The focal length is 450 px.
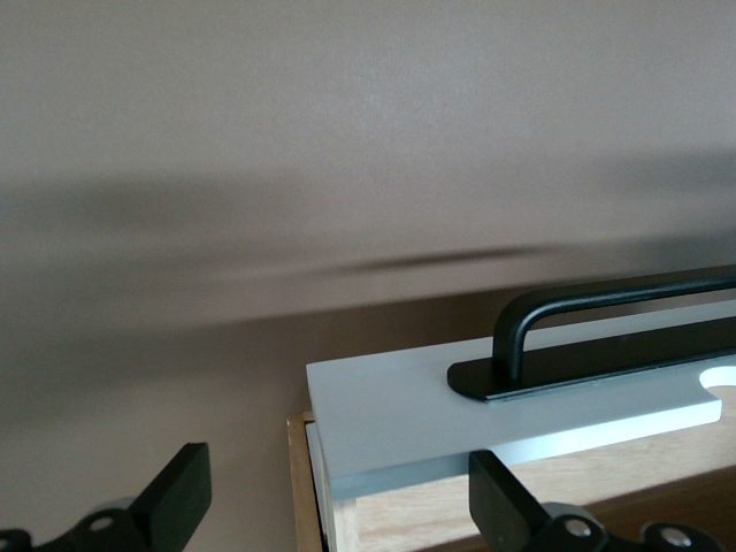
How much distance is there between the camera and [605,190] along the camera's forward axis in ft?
1.130

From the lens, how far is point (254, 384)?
1.048 ft

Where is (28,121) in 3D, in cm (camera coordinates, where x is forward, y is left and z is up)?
(24.1, 18.7, 8.7)

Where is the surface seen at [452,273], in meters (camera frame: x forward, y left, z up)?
(0.333, -0.060, 0.006)

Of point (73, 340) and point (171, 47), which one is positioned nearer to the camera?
point (171, 47)

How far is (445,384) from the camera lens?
0.182m

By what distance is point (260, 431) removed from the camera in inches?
13.05

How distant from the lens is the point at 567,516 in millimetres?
103

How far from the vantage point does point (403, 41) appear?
0.908ft

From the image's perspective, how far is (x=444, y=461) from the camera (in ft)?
0.491

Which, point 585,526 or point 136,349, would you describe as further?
point 136,349

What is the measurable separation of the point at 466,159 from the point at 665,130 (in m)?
0.168

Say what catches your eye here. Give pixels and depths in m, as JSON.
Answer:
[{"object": "handle", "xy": [599, 304], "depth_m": 0.186}]

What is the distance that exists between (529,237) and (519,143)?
7.1 centimetres

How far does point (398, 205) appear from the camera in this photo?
0.307 m

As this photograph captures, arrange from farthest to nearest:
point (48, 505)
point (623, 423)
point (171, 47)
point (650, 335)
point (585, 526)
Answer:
point (48, 505) → point (171, 47) → point (650, 335) → point (623, 423) → point (585, 526)

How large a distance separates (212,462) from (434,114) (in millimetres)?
295

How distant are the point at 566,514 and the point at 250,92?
26.0cm
